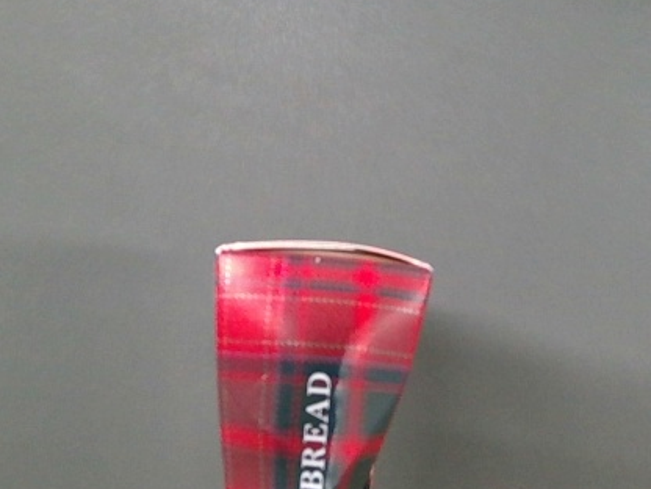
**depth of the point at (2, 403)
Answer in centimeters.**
37.3 centimeters.

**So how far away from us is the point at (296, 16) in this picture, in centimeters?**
34.5 centimeters.

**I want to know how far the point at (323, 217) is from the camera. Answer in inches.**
14.0 inches.

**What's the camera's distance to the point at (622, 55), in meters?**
0.341 meters.

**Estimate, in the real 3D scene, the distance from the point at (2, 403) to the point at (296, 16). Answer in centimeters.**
29.1 centimeters.

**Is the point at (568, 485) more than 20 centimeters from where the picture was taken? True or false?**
True.

